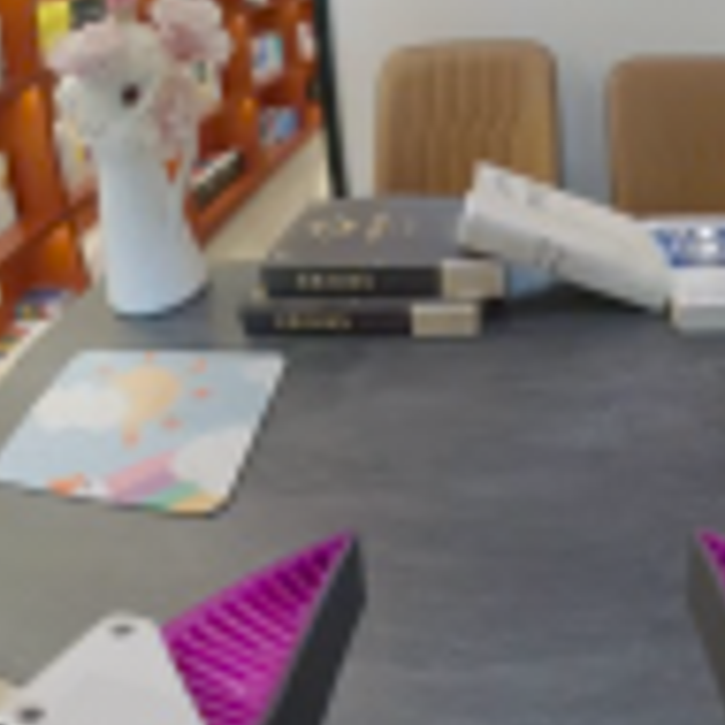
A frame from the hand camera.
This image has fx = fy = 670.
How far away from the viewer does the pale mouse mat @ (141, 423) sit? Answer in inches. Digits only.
22.2
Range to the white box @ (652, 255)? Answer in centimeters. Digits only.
61.6
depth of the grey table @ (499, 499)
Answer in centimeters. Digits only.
43.7
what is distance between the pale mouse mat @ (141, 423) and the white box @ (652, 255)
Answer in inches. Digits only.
20.2
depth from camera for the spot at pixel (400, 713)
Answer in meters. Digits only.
0.317
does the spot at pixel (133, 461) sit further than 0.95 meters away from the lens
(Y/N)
N
